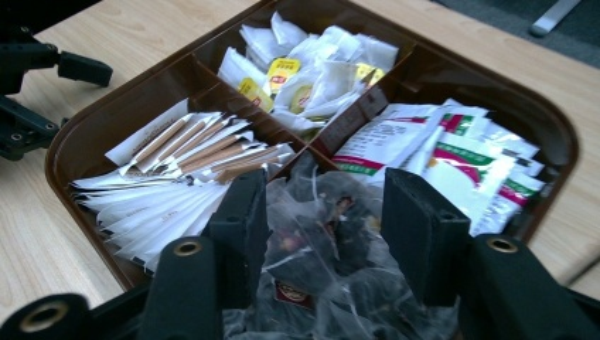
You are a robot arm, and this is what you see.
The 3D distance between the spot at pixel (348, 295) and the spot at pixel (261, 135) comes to 0.12 m.
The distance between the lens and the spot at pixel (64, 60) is 0.27 m.
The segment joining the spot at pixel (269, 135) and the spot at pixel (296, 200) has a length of 0.06 m.
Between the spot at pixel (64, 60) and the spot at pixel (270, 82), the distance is 0.19 m.
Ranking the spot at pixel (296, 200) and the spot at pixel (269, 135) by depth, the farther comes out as the spot at pixel (269, 135).
